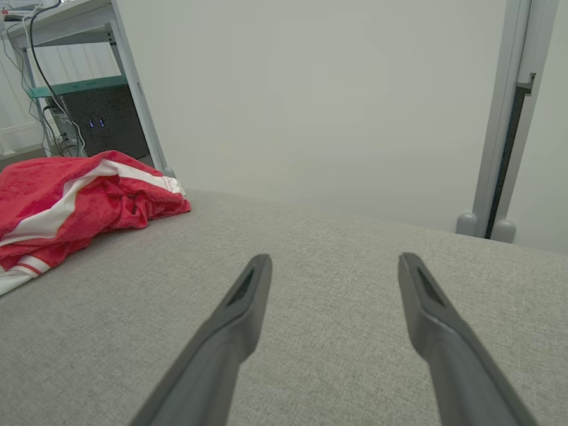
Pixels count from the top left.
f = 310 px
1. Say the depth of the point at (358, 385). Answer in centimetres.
Around 17.0 centimetres.
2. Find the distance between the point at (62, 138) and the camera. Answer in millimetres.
Close to 1705 millimetres.
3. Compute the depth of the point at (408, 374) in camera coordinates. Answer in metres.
Its depth is about 0.170 metres.
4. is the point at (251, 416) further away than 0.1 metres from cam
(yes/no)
Yes
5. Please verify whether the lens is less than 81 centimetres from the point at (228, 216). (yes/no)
Yes
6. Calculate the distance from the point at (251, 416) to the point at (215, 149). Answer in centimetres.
I'd say 86.4 centimetres.
